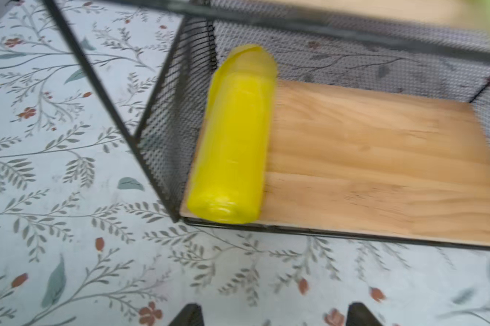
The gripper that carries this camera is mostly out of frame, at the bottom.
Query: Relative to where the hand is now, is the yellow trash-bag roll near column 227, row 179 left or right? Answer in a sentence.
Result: Compared with the jaws, the yellow trash-bag roll is off to the left.
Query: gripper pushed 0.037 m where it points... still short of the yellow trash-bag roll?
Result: Yes
